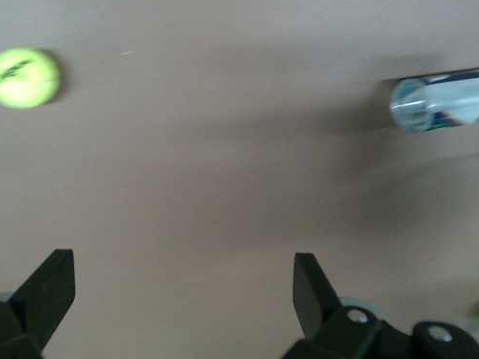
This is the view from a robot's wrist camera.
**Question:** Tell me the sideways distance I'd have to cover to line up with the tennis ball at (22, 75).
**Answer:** left by 19.2 centimeters

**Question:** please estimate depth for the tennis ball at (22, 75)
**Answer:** 40.3 centimeters

